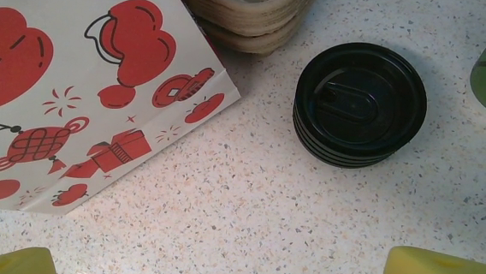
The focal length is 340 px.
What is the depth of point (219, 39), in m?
0.29
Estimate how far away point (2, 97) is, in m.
0.17
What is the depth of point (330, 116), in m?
0.26
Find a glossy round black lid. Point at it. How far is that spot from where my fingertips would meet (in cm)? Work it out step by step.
Where the fingertips would meet: at (218, 264), depth ≈ 9.3 cm
Glossy round black lid: at (361, 102), depth ≈ 25.5 cm
Ahead = object depth - fingertip depth = 25.5 - 9.3 = 16.2 cm
Right of the fingertips ≈ 11.2 cm
Down from the fingertips ≈ -6.3 cm
Distance = sqrt(ahead^2 + right^2 + down^2) = sqrt(16.2^2 + 11.2^2 + (-6.3)^2) = 20.7 cm
